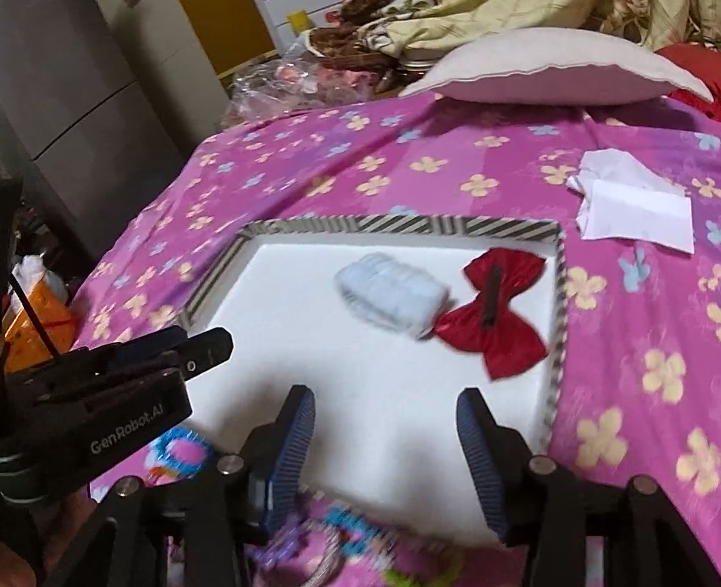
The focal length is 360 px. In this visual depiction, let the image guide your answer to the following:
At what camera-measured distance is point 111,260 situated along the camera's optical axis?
24.80 inches

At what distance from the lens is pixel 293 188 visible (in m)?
0.455

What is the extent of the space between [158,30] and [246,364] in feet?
5.678

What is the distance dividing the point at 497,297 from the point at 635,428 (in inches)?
5.23

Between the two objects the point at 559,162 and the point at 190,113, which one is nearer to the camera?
the point at 559,162

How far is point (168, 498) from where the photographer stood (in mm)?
63

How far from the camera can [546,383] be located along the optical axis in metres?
0.195

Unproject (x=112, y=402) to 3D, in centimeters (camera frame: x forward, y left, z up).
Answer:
(9.4, 8.2, -3.5)

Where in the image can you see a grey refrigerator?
(63, 94)

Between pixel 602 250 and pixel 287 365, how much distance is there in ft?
0.934

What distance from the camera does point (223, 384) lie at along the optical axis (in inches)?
11.82

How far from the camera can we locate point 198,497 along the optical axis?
2.45 inches

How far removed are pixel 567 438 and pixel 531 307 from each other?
10.2cm

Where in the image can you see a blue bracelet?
[180,449]

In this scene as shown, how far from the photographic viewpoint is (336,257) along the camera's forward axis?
14.02 inches

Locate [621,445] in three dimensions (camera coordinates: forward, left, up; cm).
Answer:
(16.0, -15.5, -9.0)

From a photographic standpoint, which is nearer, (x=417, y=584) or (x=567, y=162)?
(x=417, y=584)

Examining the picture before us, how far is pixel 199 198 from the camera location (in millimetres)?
620

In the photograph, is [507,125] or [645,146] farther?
[507,125]
